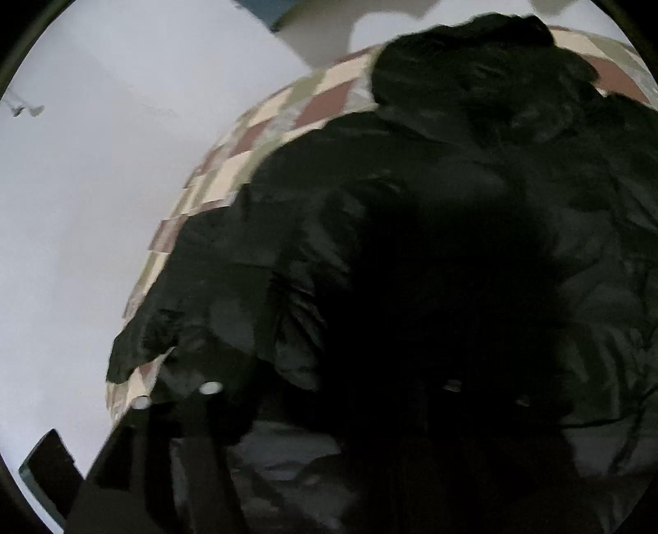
**Depth reading at the spot at pixel [140, 242] in inches? No need to be exact. Digits only.**
24

**Less than 40in between the lens and the spot at pixel [137, 215]? (yes/no)**
yes

**how far away is the spot at pixel [177, 155] from the camera in this shot
Give it in inches. No need to be exact. Digits only.**
25

**The spot at pixel [151, 269] is how far from the spot at pixel [258, 73] in inches? No need to be exact. Digits only.**
23

